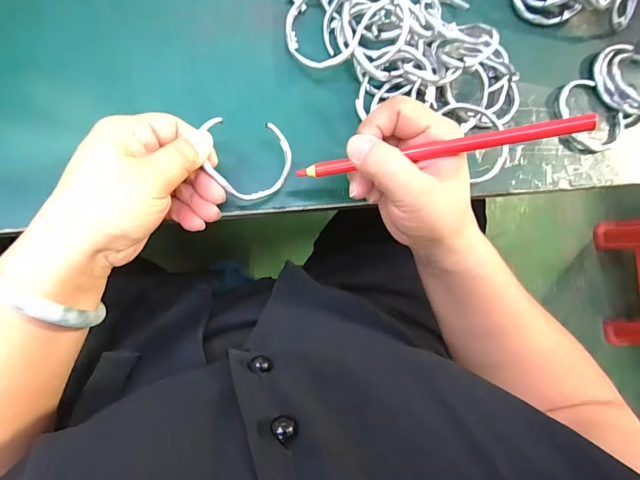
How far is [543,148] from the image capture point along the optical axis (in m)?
0.32

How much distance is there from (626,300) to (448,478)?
131.9 cm

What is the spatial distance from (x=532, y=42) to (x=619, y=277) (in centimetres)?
111.8

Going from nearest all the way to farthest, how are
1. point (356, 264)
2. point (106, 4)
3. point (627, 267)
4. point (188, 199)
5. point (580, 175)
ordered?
point (188, 199)
point (106, 4)
point (580, 175)
point (356, 264)
point (627, 267)

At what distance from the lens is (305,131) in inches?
11.08

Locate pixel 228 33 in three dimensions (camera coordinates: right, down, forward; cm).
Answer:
(-7.3, -16.2, 27.6)

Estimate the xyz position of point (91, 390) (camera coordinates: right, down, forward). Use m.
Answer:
(-0.169, 0.111, 0.244)

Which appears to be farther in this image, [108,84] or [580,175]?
[580,175]

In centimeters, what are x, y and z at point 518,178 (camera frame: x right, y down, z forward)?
(16.7, -5.2, 31.3)

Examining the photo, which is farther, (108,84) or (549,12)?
(549,12)

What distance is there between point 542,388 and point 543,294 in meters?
1.02

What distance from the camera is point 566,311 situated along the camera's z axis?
1.12 meters

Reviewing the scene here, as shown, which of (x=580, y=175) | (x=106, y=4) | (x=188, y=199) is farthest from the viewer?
(x=580, y=175)

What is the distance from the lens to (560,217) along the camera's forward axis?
112.7 centimetres

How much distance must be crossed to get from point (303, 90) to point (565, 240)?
1159 millimetres

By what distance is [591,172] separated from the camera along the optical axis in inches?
12.81

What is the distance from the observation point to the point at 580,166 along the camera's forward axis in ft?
1.06

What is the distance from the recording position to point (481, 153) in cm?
30.7

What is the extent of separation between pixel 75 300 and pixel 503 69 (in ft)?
1.17

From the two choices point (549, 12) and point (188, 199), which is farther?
point (549, 12)

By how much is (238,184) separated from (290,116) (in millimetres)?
70

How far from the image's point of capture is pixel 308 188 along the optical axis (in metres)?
0.28

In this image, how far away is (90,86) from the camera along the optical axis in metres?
0.25
